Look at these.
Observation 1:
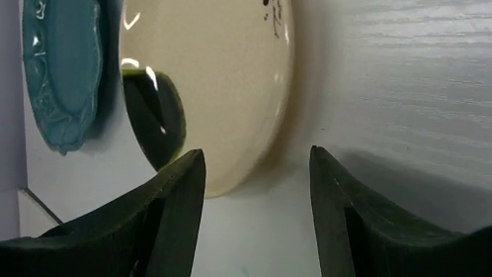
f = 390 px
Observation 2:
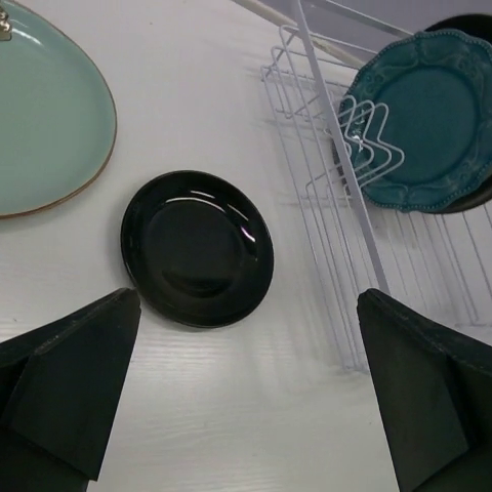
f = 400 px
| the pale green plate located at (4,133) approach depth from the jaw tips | 7 inches |
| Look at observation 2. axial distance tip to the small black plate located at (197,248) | 6 inches |
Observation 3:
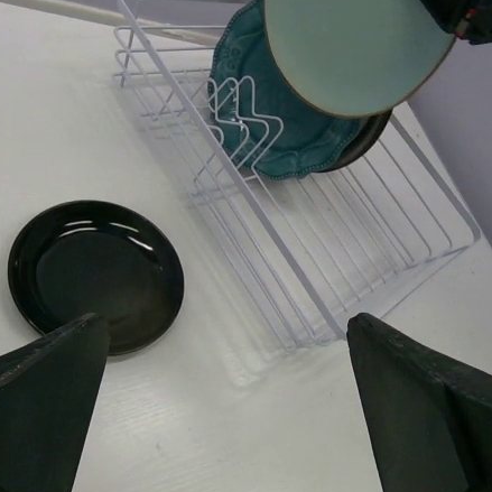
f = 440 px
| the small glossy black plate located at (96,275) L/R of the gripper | left |
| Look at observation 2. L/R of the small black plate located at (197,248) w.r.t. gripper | left |
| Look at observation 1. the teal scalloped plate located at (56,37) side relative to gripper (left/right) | left |
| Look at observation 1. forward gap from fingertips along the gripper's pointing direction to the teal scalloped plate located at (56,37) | 9 inches |
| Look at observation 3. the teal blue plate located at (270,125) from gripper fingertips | 16 inches |
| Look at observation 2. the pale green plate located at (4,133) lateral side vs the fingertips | left |
